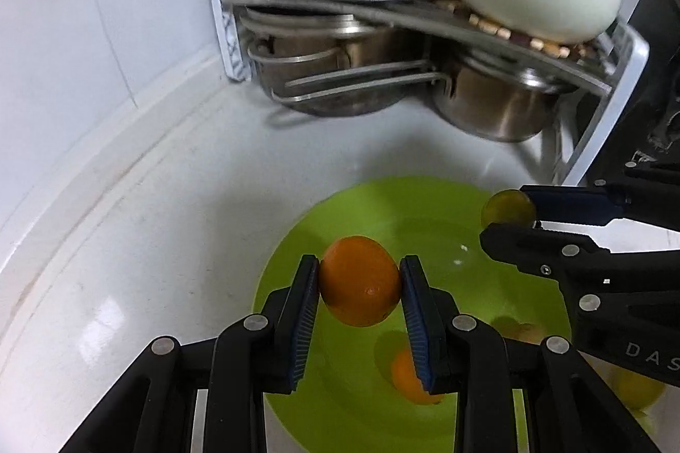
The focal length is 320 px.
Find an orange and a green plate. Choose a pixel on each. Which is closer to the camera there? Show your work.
Orange: pixel (358, 276), depth ≈ 10.4 cm
Green plate: pixel (347, 415), depth ≈ 14.5 cm
Compare the depths: 10.4 < 14.5
Answer: orange
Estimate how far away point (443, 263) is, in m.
0.218
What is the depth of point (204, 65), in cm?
32.7
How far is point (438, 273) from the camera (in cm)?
21.4
